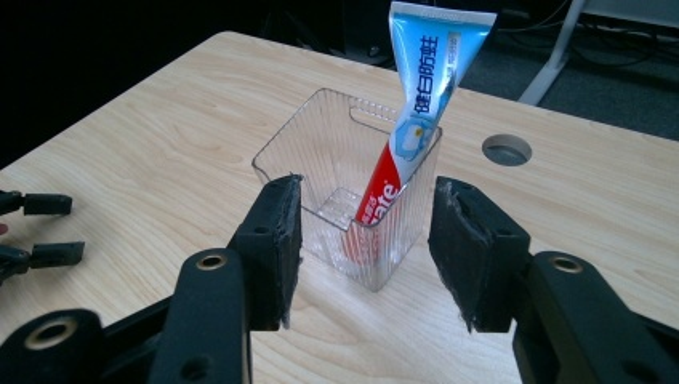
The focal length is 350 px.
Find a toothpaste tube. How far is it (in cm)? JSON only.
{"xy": [439, 36], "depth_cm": 19.4}
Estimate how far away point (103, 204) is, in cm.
39.8
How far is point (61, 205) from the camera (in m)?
0.382
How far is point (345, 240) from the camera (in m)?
0.241
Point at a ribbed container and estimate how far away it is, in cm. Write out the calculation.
Location: (325, 146)
Edge pixels: (305, 247), (391, 108)
Size in the image = sqrt((391 - 305)^2 + (247 - 108)^2) = 163 px
True size: about 13.6 cm
Depth = focal length * true size / size in the image = 350 * 13.6 / 163 = 29.2 cm
